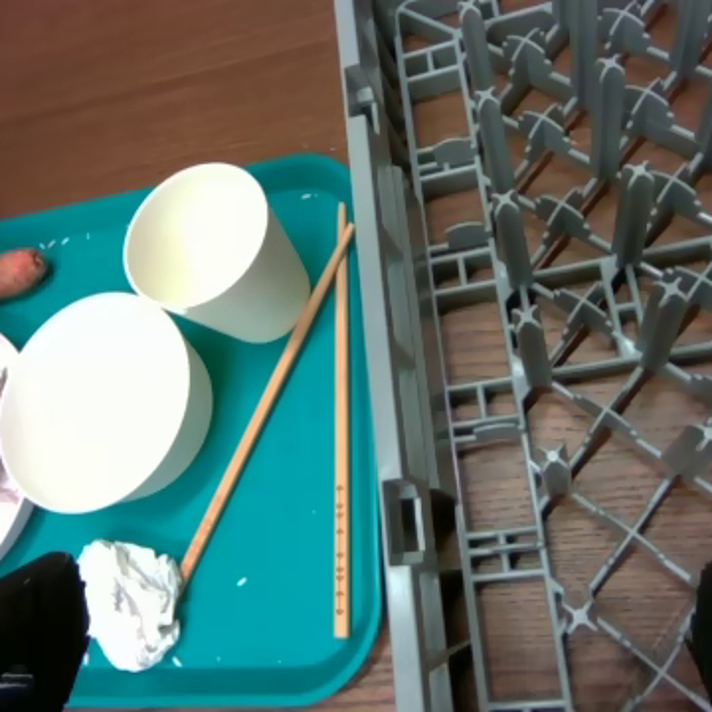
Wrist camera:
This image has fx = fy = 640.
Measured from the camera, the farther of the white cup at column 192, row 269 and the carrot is the carrot.
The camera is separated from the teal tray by 32 cm.
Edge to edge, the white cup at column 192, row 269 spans 9 cm.
